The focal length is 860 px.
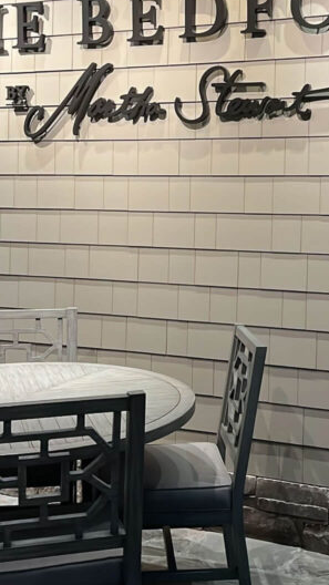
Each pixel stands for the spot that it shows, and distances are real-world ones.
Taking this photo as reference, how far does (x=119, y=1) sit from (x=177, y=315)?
4.49ft

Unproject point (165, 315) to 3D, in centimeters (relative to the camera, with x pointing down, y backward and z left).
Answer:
(10, -369, -1)

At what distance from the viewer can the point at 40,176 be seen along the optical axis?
3913mm

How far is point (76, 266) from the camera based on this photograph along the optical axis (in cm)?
388

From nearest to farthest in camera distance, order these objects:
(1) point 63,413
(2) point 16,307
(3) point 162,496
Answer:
(1) point 63,413 → (3) point 162,496 → (2) point 16,307

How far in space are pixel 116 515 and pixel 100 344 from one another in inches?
70.3

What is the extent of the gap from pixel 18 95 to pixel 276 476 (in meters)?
2.02

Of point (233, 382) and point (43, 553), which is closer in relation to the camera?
point (43, 553)

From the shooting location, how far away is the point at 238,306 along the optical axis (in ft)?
11.5

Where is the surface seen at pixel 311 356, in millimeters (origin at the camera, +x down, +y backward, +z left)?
(251, -3382, -582)

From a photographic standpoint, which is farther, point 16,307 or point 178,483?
point 16,307

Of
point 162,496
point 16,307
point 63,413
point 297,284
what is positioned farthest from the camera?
point 16,307

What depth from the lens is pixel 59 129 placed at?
3830mm

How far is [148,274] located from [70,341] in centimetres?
48

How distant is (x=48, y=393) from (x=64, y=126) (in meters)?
1.51

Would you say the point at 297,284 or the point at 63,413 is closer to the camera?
the point at 63,413

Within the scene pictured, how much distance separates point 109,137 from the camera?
372cm

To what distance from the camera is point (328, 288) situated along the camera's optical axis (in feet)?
10.9

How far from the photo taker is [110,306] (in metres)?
3.82

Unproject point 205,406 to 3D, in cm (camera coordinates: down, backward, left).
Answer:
(48, -364, -17)

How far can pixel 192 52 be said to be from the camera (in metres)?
3.49

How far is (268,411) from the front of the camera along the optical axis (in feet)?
11.5

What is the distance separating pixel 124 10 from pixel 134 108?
424mm
